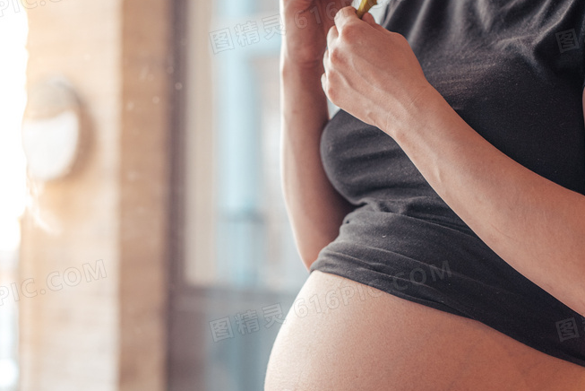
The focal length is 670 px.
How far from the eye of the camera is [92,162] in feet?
6.42

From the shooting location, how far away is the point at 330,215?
92 centimetres

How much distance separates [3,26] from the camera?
1.89 m

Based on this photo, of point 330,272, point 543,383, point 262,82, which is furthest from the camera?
point 262,82

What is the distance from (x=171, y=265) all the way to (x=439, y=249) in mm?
1413

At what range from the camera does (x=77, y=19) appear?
198 centimetres

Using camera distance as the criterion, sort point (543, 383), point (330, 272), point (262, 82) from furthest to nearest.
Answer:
point (262, 82) → point (330, 272) → point (543, 383)

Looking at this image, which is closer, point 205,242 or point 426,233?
point 426,233

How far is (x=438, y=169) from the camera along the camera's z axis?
0.61 meters

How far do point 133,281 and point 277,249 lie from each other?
1.56 ft

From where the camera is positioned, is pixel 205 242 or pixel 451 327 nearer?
pixel 451 327

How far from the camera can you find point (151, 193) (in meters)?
1.98

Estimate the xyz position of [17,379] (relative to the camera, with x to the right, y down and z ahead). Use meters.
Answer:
(-0.82, 0.55, 2.03)

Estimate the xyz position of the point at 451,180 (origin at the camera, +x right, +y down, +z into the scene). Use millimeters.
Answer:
(143, -13, 600)

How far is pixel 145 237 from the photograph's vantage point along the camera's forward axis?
6.47ft

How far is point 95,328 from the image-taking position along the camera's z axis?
77.0 inches

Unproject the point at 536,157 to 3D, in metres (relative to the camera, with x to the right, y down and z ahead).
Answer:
(0.24, -0.04, 0.65)

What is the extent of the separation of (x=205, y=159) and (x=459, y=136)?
54.7 inches

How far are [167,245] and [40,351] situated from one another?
0.49m

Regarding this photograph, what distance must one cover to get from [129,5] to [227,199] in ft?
2.04

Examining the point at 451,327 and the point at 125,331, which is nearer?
the point at 451,327

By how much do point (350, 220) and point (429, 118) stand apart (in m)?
0.22

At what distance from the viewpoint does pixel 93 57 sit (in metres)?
1.95
